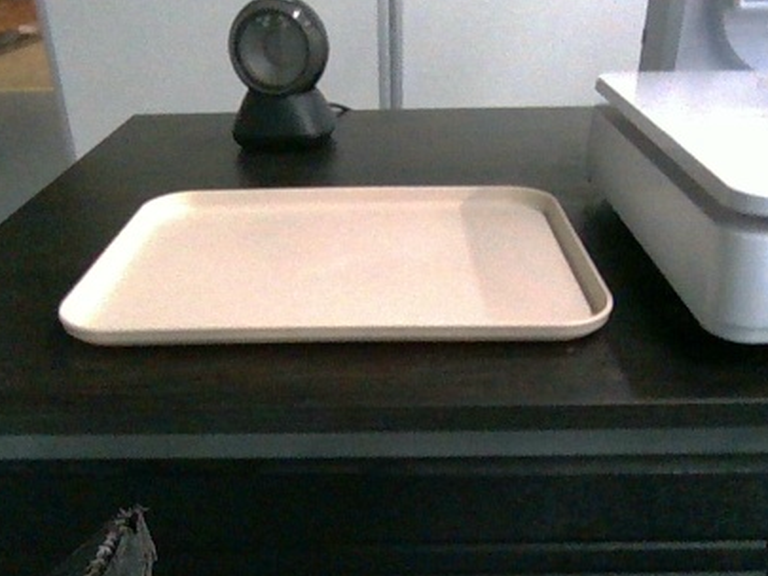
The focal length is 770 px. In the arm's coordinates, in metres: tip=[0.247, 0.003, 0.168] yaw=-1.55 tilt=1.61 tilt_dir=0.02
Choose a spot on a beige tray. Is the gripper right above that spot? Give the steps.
Beige tray: at (266, 266)
Where the gripper would land: below the image
Error right in the image ≈ -0.085 m
Error up in the image ≈ 0.386 m
Image right, in the arm's axes = (cos(yaw), sin(yaw)) = (cos(-1.55), sin(-1.55)) = (0.021, -1.000)
Image up, in the arm's axes = (-sin(yaw), cos(yaw)) = (1.000, 0.021)
Move = error right × image right + error up × image up = -0.085 × (0.021, -1.000) + 0.386 × (1.000, 0.021) = (0.384, 0.093) m
Target = tip + move = (0.247, 0.003) + (0.384, 0.093) = (0.631, 0.096) m
Distance to move = √(0.384² + 0.093²) = 0.395 m
Lined up (within 0.02 m)? 0.395 ≥ 0.02, so no
